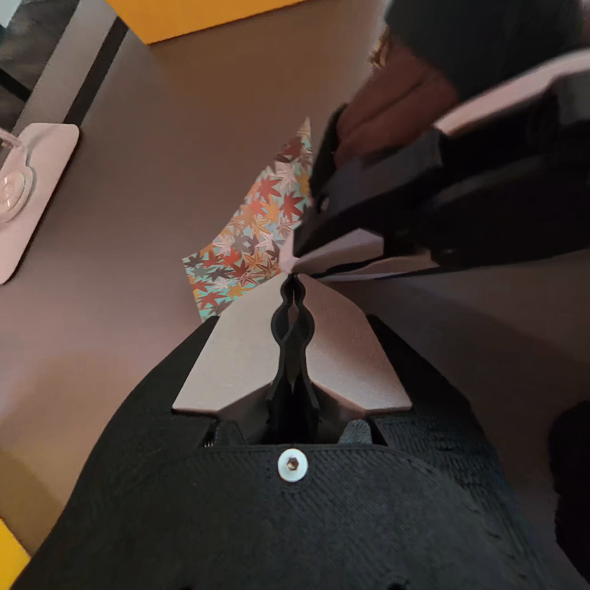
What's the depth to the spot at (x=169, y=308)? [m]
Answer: Roughly 0.211 m from the viewpoint.
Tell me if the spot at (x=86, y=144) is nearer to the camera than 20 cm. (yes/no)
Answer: No.
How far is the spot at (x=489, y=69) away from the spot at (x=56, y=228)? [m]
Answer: Just about 0.410 m.
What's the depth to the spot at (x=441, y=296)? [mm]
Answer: Maybe 143 mm.
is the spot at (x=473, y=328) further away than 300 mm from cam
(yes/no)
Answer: No.
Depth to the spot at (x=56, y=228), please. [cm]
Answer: That's 29.7 cm.
